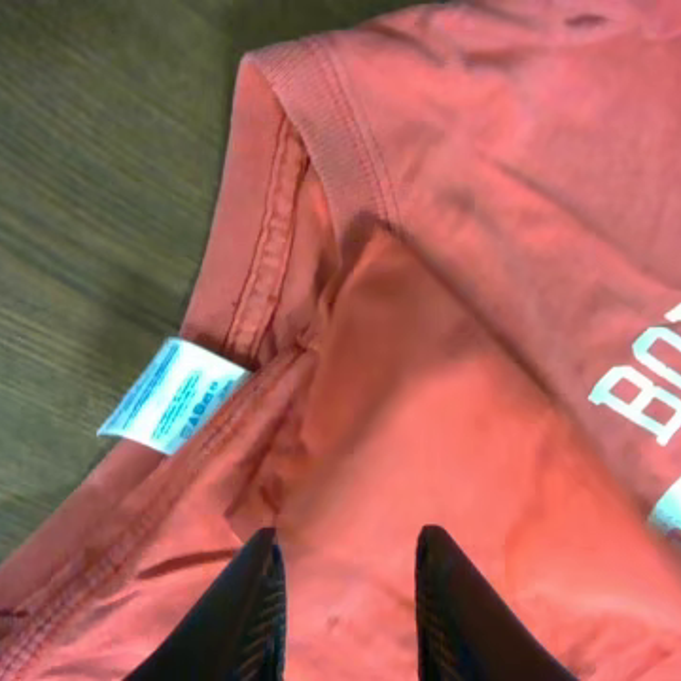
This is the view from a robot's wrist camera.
If a plan requires the white tag near (188, 381) to be right of the gripper in the camera view, is that requirement met?

no

Suppose the orange-red fabric near (515, 169) moved straight down the image without any sideways drift. Would it end up in the right half of the frame?

yes

Which way, left or right, should you tell someone standing behind the camera and facing the same way to turn so the white tag near (188, 381) is straight ahead?

left

